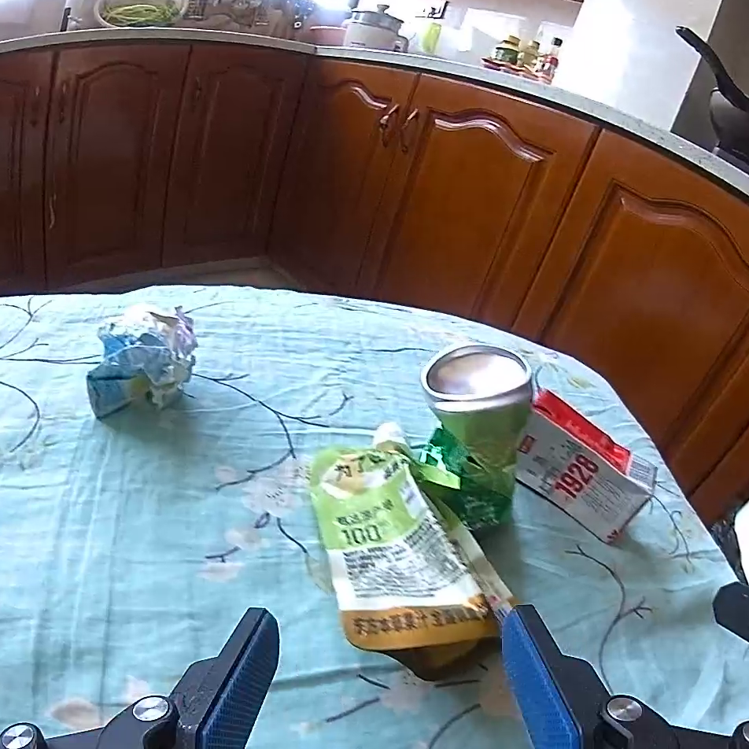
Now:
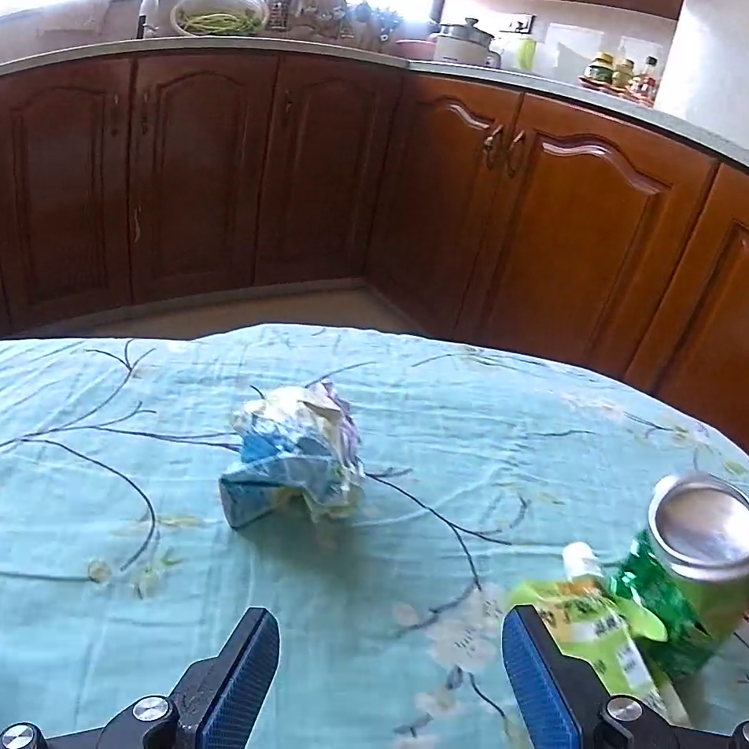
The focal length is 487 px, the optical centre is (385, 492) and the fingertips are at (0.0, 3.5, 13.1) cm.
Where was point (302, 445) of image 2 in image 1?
[142, 339]
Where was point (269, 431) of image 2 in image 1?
[121, 333]
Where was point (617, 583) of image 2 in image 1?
[426, 455]
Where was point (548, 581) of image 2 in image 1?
[353, 448]
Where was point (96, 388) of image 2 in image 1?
[3, 331]
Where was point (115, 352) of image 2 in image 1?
[20, 305]
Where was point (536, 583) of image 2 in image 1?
[341, 449]
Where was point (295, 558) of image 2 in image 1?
[141, 436]
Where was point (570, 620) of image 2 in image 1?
[362, 470]
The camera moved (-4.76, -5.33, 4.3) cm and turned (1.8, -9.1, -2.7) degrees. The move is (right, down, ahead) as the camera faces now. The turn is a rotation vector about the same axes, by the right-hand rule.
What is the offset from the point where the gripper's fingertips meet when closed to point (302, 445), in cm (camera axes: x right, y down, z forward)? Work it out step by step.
Match in image 1: (142, 339)
Lens distortion: too large to triangulate
Depth by eye ≈ 17.8 cm
Right of the camera = (x − centre x) × depth / focal length = (302 − 385) × 17.8 / 487 = -3.0 cm
Down from the camera = (y − centre y) × depth / focal length = (445 − 492) × 17.8 / 487 = -1.7 cm
Offset = (right, down, depth) − fingertips = (-3.0, -1.7, 17.8) − (0.0, 3.5, 13.1) = (-3.0, -5.2, 4.7) cm
Would the fingertips close on that exact spot? no
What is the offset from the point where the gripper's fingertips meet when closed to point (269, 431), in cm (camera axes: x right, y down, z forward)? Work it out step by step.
Match in image 1: (121, 333)
Lens distortion: too large to triangulate
Depth by eye ≈ 18.1 cm
Right of the camera = (x − centre x) × depth / focal length = (269 − 385) × 18.1 / 487 = -4.3 cm
Down from the camera = (y − centre y) × depth / focal length = (431 − 492) × 18.1 / 487 = -2.3 cm
Offset = (right, down, depth) − fingertips = (-4.3, -2.3, 18.1) − (0.0, 3.5, 13.1) = (-4.3, -5.8, 5.0) cm
Would the fingertips close on that exact spot? no
